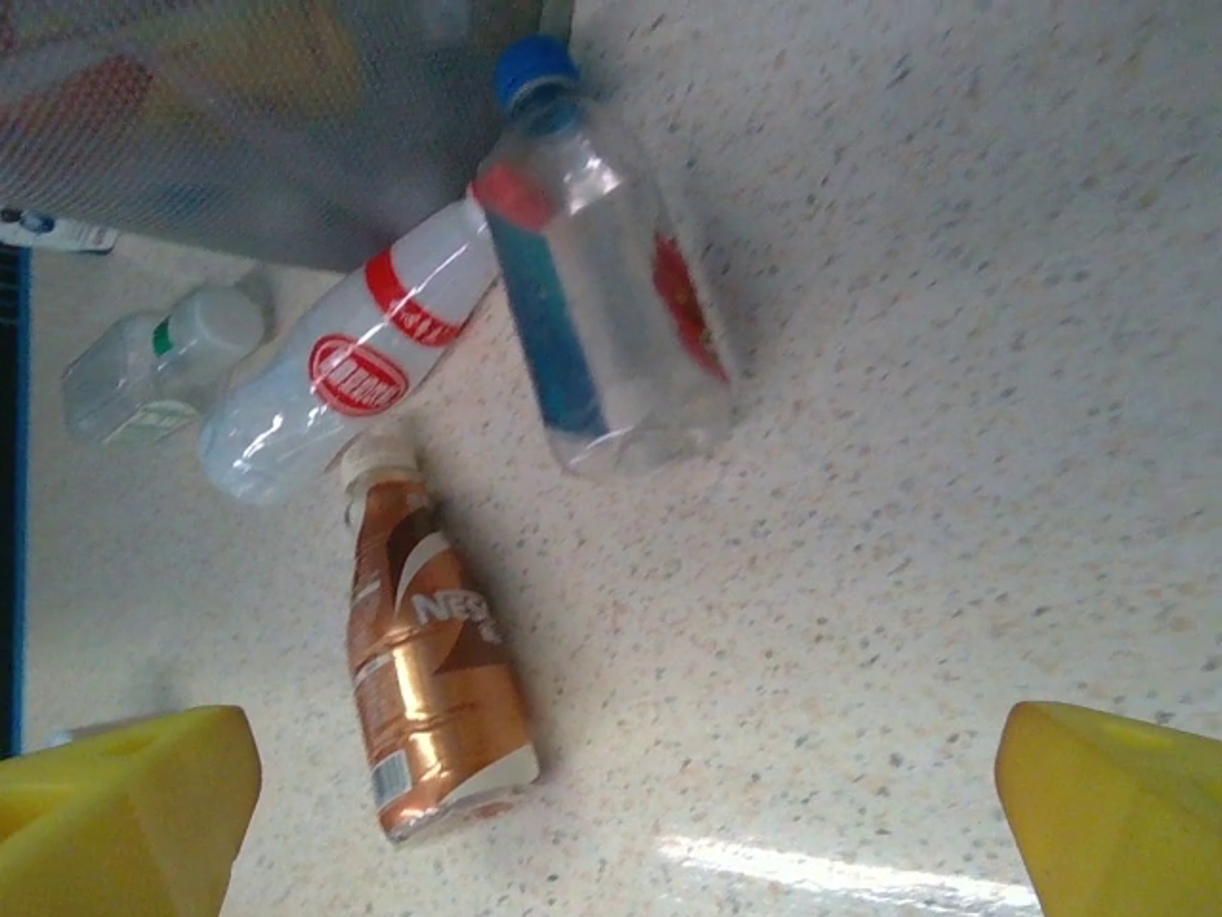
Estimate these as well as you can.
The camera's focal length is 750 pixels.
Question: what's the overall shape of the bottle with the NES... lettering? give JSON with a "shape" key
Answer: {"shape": "cylindrical body tapering to a narrow neck"}

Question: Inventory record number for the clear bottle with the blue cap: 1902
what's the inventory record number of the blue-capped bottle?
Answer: The blue-capped bottle's inventory record number is 1902.

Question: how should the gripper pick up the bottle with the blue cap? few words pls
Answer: Grip gently across the body

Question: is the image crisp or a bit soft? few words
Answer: A bit soft and grainy

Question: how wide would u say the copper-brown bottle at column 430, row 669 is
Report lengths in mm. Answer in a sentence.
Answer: The breadth of the copper-brown bottle at column 430, row 669 is about 54mm.

